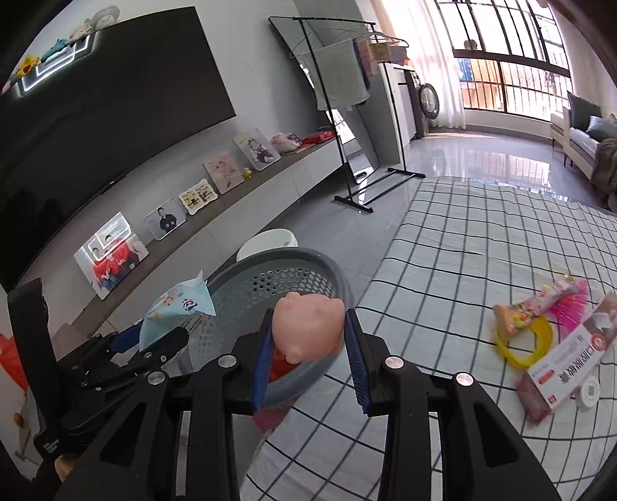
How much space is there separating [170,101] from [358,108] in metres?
1.375

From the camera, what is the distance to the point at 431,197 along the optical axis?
42.8cm

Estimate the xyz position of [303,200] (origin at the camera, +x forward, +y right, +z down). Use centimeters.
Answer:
(165.4, -4.8, -44.6)

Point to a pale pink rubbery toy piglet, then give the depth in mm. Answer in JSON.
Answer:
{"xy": [307, 328], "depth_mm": 104}

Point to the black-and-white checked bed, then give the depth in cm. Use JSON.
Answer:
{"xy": [444, 247], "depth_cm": 31.7}

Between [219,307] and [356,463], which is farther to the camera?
[219,307]

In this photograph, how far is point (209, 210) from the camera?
0.952 meters

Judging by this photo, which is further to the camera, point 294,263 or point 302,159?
point 302,159

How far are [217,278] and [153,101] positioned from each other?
96.5 centimetres

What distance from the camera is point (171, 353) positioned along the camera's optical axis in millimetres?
154

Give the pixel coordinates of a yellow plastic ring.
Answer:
[536, 339]

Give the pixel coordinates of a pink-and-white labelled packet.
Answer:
(571,355)

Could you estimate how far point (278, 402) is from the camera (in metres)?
0.209

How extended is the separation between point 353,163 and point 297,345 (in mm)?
1788

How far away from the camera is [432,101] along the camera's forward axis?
2.079m

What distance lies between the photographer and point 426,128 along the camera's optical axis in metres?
2.243

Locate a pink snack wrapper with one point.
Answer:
(540, 305)

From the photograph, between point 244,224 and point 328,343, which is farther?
point 244,224

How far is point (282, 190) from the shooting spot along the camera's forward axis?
3.700 feet

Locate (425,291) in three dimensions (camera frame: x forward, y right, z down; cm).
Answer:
(27.0, 14.4, 3.5)

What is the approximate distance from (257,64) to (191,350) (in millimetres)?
1599

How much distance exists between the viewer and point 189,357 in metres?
0.287
